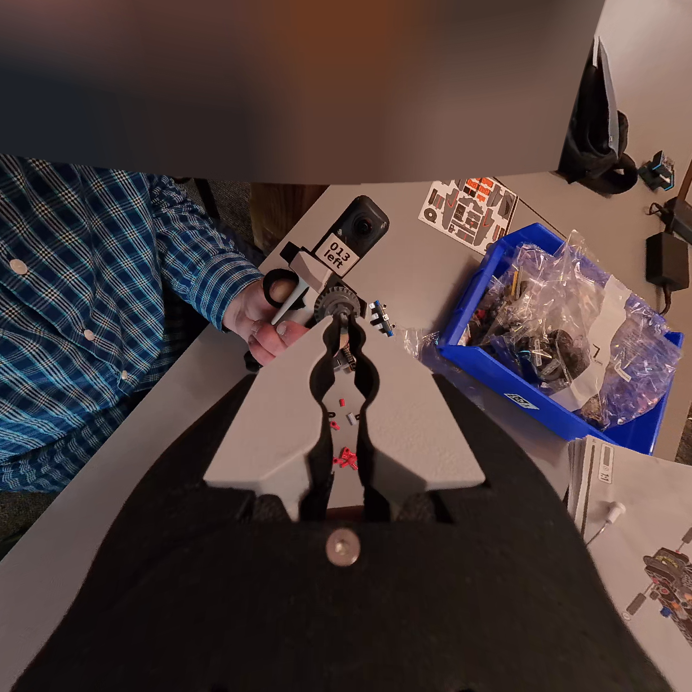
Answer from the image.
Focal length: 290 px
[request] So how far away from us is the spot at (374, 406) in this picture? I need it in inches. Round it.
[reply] approx. 3 inches
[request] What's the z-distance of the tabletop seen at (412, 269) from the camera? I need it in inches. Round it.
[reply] approx. 18 inches
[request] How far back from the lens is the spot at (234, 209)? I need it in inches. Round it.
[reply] approx. 46 inches
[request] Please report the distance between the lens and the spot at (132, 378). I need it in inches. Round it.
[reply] approx. 14 inches
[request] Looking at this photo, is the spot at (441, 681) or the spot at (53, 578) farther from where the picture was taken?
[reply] the spot at (53, 578)
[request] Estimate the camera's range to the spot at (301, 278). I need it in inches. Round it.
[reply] approx. 8 inches
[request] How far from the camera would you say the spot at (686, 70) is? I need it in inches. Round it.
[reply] approx. 29 inches
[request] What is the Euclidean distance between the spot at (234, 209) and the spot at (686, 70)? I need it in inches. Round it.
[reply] approx. 55 inches
